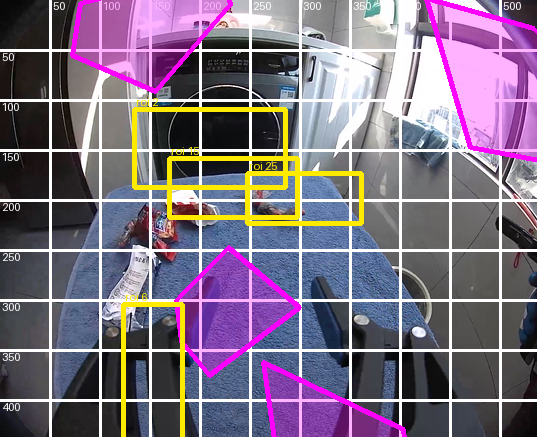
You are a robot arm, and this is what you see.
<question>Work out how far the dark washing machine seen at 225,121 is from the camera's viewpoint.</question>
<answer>About 75.0 cm.</answer>
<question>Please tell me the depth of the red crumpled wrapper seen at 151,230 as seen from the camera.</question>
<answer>About 28.7 cm.</answer>
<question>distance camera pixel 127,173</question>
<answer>About 74.0 cm.</answer>
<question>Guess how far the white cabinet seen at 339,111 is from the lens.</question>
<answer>About 84.0 cm.</answer>
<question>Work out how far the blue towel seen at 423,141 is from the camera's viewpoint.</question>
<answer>About 56.3 cm.</answer>
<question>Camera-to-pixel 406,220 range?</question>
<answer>About 74.4 cm.</answer>
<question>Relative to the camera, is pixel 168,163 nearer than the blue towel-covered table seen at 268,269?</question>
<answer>No.</answer>
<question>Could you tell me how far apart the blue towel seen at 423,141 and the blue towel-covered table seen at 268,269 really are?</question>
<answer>About 75.4 cm.</answer>
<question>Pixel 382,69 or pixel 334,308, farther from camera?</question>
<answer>Pixel 382,69.</answer>
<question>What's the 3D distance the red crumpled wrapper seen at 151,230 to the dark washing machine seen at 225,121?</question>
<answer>About 63.4 cm.</answer>
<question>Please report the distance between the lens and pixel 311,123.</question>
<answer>About 87.0 cm.</answer>
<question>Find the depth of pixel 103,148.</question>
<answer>About 62.9 cm.</answer>
